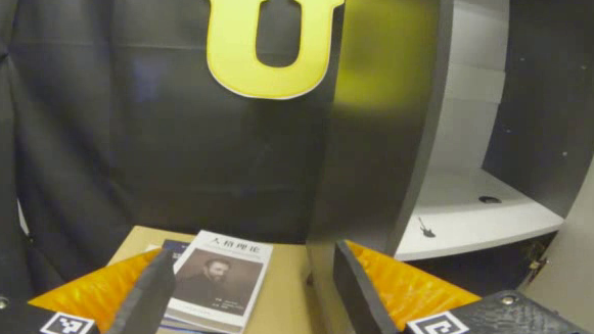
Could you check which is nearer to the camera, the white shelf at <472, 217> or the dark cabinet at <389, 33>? the dark cabinet
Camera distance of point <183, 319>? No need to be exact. 49 centimetres
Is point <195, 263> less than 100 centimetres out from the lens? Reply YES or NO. YES
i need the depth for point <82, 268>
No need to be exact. 84 centimetres
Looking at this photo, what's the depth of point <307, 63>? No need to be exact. 73 centimetres
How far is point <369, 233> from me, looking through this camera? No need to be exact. 40 centimetres
